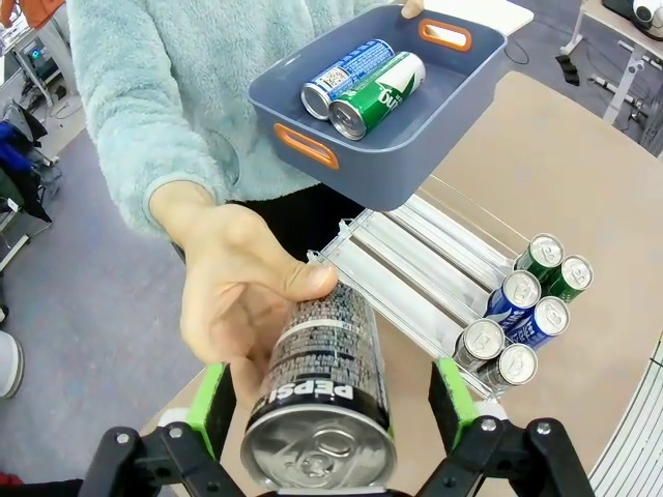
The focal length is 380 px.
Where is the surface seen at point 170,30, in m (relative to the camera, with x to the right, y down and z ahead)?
(-0.199, -0.271, 0.372)

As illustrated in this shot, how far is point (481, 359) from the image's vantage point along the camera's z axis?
41.7 centimetres

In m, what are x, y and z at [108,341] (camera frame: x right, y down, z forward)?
(-1.094, 0.439, 1.556)

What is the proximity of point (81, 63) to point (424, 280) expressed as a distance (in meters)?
0.588

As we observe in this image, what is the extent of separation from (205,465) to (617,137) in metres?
1.009

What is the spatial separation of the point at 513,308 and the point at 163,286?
1.633m

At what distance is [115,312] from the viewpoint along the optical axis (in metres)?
1.631

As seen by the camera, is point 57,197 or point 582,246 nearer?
point 582,246

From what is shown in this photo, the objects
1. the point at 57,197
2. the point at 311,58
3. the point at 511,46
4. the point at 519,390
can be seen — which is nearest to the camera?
the point at 311,58

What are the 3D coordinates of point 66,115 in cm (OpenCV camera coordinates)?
(-239.6, -122.4, 259.9)

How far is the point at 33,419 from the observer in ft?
4.453

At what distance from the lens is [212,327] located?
8.72 inches

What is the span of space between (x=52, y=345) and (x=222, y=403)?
210.5 cm

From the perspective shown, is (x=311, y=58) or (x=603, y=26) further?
(x=603, y=26)

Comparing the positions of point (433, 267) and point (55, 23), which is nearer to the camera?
point (433, 267)

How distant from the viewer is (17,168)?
157.4 centimetres

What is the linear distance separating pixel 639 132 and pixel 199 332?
2853 mm

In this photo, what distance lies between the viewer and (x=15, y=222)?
201.3cm

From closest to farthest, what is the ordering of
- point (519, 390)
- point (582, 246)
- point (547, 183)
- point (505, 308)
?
point (505, 308), point (519, 390), point (582, 246), point (547, 183)

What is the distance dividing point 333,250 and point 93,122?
0.426 meters

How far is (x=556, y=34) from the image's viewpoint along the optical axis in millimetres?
2382

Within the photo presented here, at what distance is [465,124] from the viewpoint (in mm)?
379

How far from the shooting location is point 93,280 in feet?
5.675
